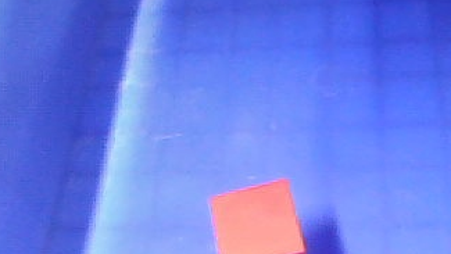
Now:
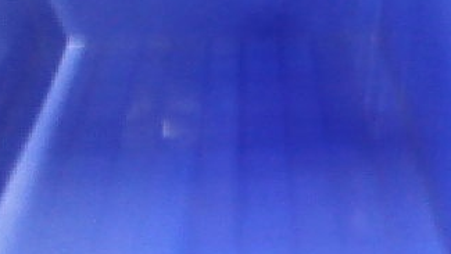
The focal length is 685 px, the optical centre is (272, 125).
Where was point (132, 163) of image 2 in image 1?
[255, 28]
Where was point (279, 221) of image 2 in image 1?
[425, 103]
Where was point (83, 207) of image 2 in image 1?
[209, 85]
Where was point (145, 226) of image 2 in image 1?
[276, 109]
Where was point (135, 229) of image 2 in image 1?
[266, 113]
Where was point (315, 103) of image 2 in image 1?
out of view
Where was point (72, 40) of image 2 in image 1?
out of view
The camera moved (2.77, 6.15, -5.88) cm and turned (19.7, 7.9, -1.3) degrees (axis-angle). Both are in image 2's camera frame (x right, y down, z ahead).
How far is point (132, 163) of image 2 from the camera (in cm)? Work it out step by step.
Same point in image 1: (255, 28)
Lens distortion: small
Corrected for the turn = (255, 28) rotated by (-19.7, -7.9, 1.3) degrees = (157, 265)
Parallax in y = 265 - 163 = 102 px
Pixels from centre = 265 - 125 = 140 px
Depth = (focal length × move down - pixels from centre × move ahead) / parallax = (685 × 6.15 - 140 × (-5.88)) / 102 = (4212.75 - (-823.2)) / 102 = 5035.95 / 102 = 49.4 cm
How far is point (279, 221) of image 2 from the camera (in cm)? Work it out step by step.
Same point in image 1: (425, 103)
Lens distortion: small
Corrected for the turn = (425, 103) rotated by (-19.7, -7.9, 1.3) degrees = (330, 347)
Parallax in y = 347 - 221 = 126 px
Pixels from centre = 347 - 125 = 222 px
Depth = (focal length × move down - pixels from centre × move ahead) / parallax = (685 × 6.15 - 222 × (-5.88)) / 126 = (4212.75 - (-1305.36)) / 126 = 5518.11 / 126 = 43.8 cm
